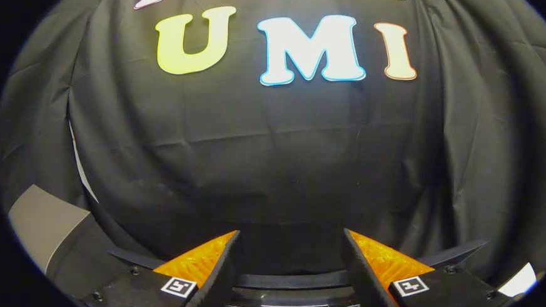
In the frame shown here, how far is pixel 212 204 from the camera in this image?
0.769m

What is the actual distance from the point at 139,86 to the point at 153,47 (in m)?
0.188

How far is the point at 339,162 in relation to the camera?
703mm

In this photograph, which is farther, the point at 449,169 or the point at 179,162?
the point at 179,162

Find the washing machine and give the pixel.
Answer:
[291, 298]

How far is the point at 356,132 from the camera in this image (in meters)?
0.673

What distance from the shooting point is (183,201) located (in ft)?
2.536

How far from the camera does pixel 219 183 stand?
0.743 m

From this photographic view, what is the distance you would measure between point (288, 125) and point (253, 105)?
0.141 meters

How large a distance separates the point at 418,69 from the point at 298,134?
57.6 cm

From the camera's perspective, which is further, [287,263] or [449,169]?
[287,263]

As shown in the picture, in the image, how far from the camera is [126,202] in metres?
0.737

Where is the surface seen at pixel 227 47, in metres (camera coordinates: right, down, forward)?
(-0.172, -0.434, 0.631)

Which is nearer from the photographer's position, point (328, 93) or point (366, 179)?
point (328, 93)

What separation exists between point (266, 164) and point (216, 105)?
0.961 ft

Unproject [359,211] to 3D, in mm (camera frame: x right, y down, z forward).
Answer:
(355, 275, 764)

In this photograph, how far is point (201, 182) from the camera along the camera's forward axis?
746 millimetres

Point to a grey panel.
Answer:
[37, 221]

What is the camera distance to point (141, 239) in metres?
0.822
